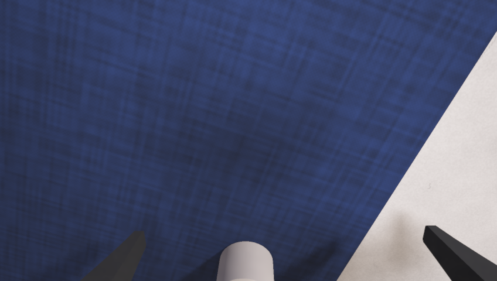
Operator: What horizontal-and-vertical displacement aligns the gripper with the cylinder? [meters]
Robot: left by 0.014 m, down by 0.022 m
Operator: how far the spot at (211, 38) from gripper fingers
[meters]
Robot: 0.075 m
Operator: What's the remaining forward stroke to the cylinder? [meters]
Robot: 0.009 m
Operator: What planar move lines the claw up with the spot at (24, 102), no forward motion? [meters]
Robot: left by 0.099 m, up by 0.045 m
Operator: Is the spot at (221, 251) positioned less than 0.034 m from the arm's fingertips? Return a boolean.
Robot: false
